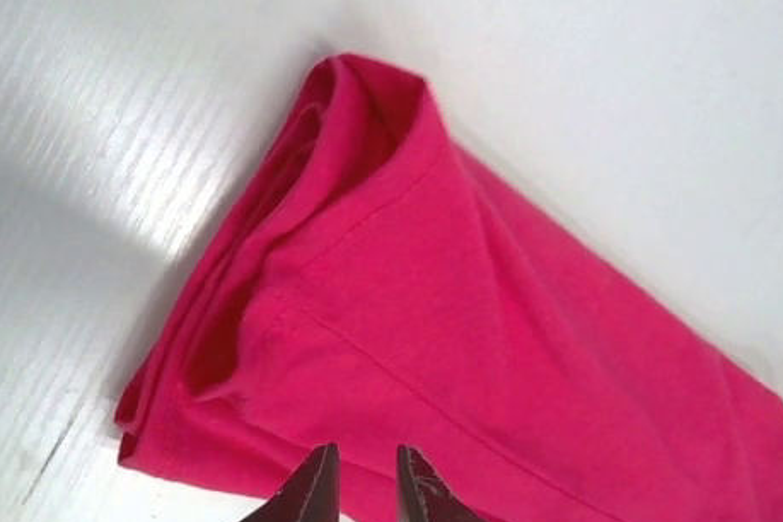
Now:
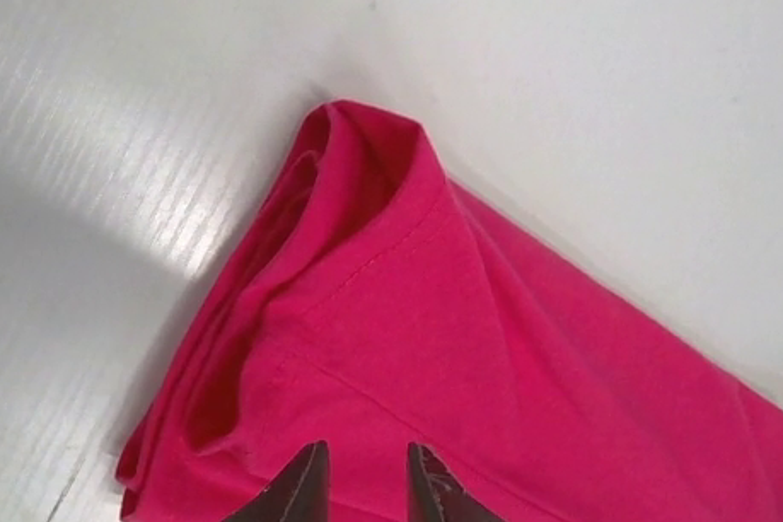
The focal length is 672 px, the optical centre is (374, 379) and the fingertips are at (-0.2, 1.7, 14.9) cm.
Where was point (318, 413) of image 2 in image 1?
[314, 365]
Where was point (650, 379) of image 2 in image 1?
[636, 347]
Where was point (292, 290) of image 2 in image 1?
[293, 241]
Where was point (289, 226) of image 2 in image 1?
[292, 177]
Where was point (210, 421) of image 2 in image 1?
[209, 368]
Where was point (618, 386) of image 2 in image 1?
[605, 352]
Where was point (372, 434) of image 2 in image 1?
[366, 389]
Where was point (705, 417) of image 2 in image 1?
[688, 387]
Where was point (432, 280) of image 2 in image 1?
[430, 238]
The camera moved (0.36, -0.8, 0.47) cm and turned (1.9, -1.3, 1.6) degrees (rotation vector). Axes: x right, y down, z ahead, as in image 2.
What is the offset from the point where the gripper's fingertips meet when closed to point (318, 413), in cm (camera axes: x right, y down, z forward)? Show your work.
In image 1: (314, 365)
Lens distortion: small
With the camera's turn undone = (314, 365) rotated by (-1.9, 1.3, -1.6) degrees = (329, 389)
Parallax in y = 389 - 413 = -24 px
Pixels from centre = 389 - 379 = 10 px
Depth = (focal length · move down - pixels from centre · move ahead) / parallax = (672 · (-0.8) - 10 · 0.47) / (-24) = (-537.6 - 4.7) / (-24) = -542.3 / (-24) = 22.6 cm
Right of the camera = (x - centre x) · depth / focal length = (318 - 374) · 22.6 / 672 = -1.9 cm
Down from the camera = (y - centre y) · depth / focal length = (413 - 379) · 22.6 / 672 = 1.1 cm
Offset = (right, down, depth) - fingertips = (-1.9, 1.1, 22.6) - (-0.2, 1.7, 14.9) = (-1.7, -0.6, 7.7) cm
Is that point where the fingertips would close? no
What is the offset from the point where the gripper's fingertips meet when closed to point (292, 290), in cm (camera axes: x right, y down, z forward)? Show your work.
In image 1: (293, 241)
Lens distortion: small
With the camera's turn undone = (293, 241) rotated by (-1.9, 1.3, -1.6) degrees = (305, 266)
Parallax in y = 266 - 290 = -24 px
Pixels from centre = 266 - 379 = -113 px
Depth = (focal length · move down - pixels from centre · move ahead) / parallax = (672 · (-0.8) - (-113) · 0.47) / (-24) = (-537.6 - (-53.11)) / (-24) = -484.49 / (-24) = 20.2 cm
Right of the camera = (x - centre x) · depth / focal length = (292 - 374) · 20.2 / 672 = -2.5 cm
Down from the camera = (y - centre y) · depth / focal length = (290 - 379) · 20.2 / 672 = -2.7 cm
Offset = (right, down, depth) - fingertips = (-2.5, -2.7, 20.2) - (-0.2, 1.7, 14.9) = (-2.3, -4.4, 5.3) cm
Is that point where the fingertips would close? no
